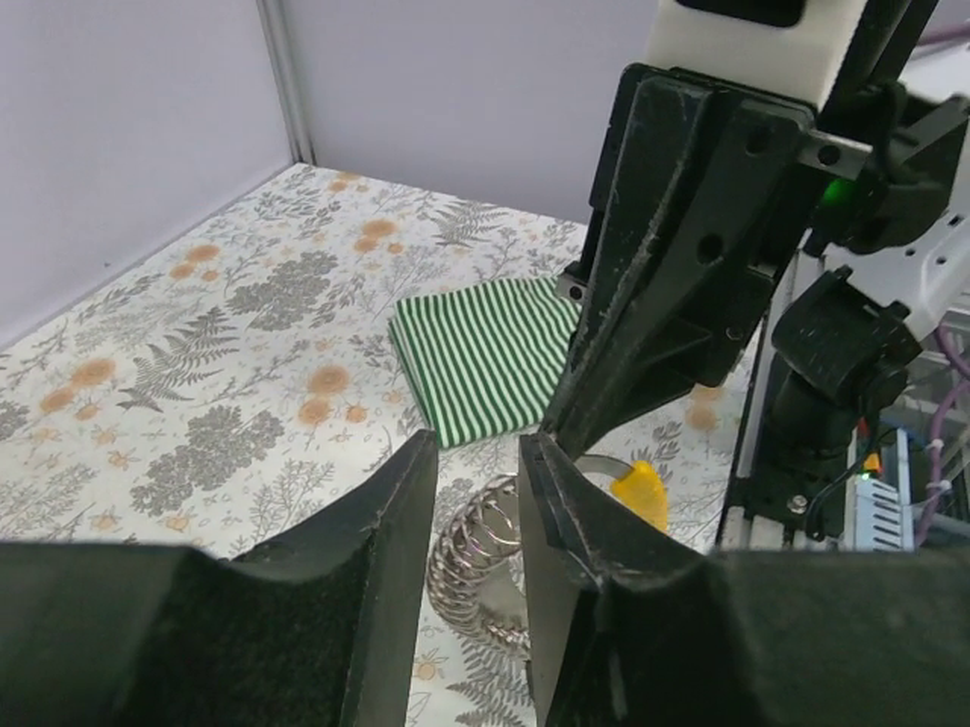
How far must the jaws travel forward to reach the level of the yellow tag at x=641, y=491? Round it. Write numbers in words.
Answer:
Two centimetres.
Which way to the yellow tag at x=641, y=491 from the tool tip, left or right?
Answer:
Right.
